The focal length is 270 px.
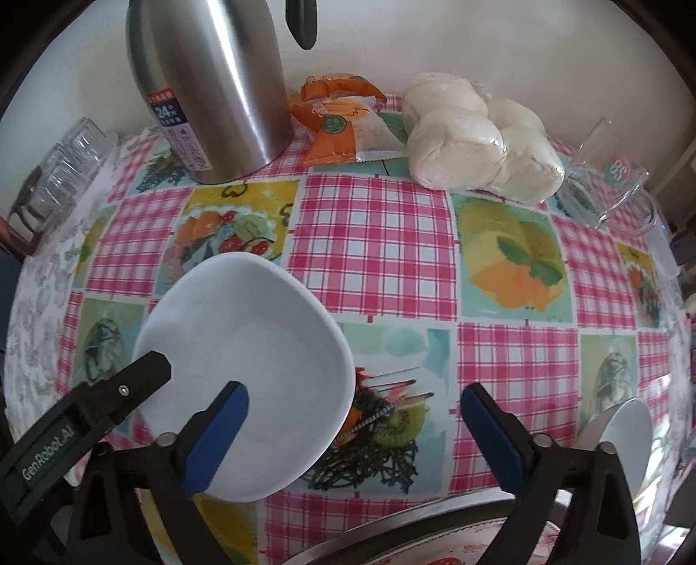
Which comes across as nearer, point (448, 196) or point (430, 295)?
point (430, 295)

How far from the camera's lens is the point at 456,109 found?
149mm

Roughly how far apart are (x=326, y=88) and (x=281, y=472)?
1.033ft

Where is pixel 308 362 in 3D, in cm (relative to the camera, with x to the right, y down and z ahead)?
(-2.8, 3.5, 16.6)

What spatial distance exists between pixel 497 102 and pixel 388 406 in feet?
0.911

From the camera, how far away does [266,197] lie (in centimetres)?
20.8

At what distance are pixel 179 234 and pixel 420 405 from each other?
0.239 meters

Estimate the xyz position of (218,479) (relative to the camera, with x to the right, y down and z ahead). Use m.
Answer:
(-0.067, 0.086, 0.100)

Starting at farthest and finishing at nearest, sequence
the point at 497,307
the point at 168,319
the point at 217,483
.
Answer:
the point at 497,307, the point at 168,319, the point at 217,483

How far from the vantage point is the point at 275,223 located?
7.84 inches

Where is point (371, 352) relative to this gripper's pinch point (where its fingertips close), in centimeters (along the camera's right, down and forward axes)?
(1.1, -0.7, 4.0)

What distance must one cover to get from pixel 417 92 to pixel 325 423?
258mm

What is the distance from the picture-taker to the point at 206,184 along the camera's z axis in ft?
0.704

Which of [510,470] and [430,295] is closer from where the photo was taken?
[510,470]

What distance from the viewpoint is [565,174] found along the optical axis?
20.6cm

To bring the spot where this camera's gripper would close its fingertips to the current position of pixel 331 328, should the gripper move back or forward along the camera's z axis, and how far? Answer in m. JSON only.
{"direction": "back", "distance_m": 0.019}

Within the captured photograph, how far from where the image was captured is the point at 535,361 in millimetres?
166

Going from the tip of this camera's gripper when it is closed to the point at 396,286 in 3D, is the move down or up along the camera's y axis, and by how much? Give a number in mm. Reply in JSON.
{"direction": "up", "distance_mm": 50}

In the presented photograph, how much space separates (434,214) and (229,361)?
0.619ft

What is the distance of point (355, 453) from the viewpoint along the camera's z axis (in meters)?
0.150

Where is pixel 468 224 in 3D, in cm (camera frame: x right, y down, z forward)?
(9.5, -6.7, 19.7)

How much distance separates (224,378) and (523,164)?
0.903 feet

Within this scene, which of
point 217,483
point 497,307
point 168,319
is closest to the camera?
point 217,483

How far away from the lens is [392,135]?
19.4 cm

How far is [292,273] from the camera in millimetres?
186

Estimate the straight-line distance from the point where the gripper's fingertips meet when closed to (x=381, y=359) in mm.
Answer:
43

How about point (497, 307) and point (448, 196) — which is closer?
point (497, 307)
